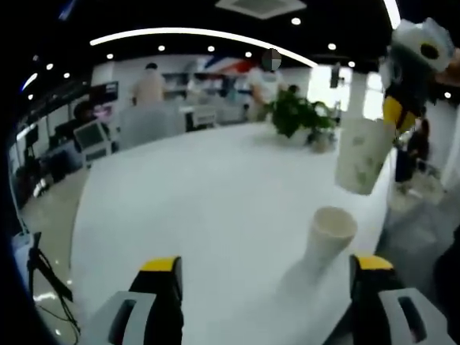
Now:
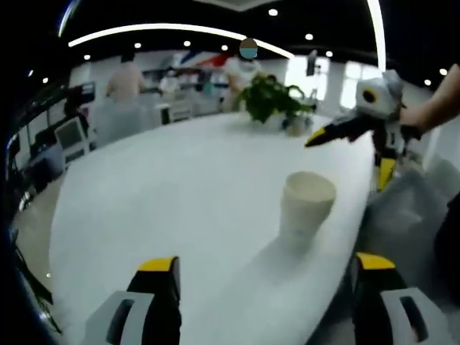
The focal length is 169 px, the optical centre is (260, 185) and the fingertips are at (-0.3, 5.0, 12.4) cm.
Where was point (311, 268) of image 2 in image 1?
[328, 289]
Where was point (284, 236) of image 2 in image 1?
[309, 261]
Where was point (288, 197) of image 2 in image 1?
[316, 230]
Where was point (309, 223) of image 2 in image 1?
[332, 251]
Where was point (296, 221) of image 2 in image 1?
[321, 250]
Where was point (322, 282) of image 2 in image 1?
[336, 301]
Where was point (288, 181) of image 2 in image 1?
[315, 217]
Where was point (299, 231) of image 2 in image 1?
[322, 258]
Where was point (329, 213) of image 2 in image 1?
[350, 244]
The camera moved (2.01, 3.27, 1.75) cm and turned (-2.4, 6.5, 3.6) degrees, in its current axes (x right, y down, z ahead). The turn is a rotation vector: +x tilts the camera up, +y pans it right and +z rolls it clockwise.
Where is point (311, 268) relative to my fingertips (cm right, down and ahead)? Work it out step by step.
Match in image 1: (328, 289)
Lens distortion: too large to triangulate
Depth ≈ 22.8 cm
Right of the camera ≈ 7.7 cm
Down from the camera ≈ 12.8 cm
From the fingertips = (right, down, depth) - fingertips = (7.7, 12.8, 22.8) - (-0.3, 5.0, 12.4) = (8.0, 7.8, 10.4) cm
Between the fingers? no
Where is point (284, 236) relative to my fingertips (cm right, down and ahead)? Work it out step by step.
Match in image 1: (309, 261)
Lens distortion: too large to triangulate
Depth ≈ 25.1 cm
Right of the camera ≈ 3.8 cm
Down from the camera ≈ 7.9 cm
From the fingertips = (right, down, depth) - fingertips = (3.8, 7.9, 25.1) - (-0.3, 5.0, 12.4) = (4.1, 2.9, 12.7) cm
Between the fingers? no
